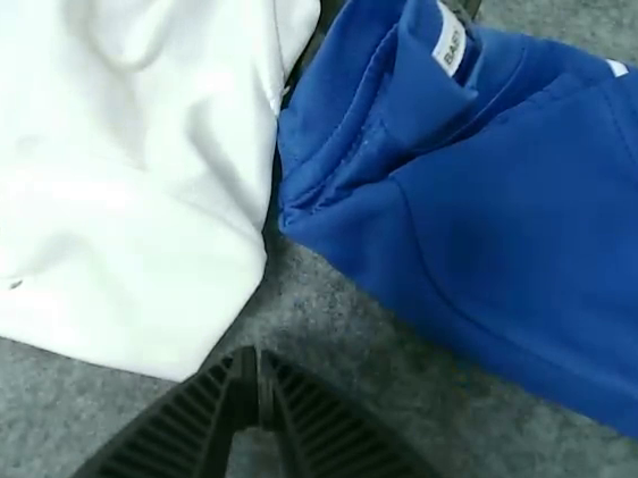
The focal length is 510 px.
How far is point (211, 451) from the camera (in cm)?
9.2
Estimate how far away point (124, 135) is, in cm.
13.3
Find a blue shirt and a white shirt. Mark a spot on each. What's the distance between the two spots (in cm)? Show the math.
Blue shirt: pixel (493, 227), depth ≈ 14.7 cm
White shirt: pixel (97, 183), depth ≈ 12.7 cm
Difference across the image ≈ 10.6 cm
Depth difference = 14.7 − 12.7 = 2.0 cm
Total distance = √(difference across the image² + depth difference²) = √(10.6² + 2.0²) = 10.8 cm
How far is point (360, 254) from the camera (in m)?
0.15
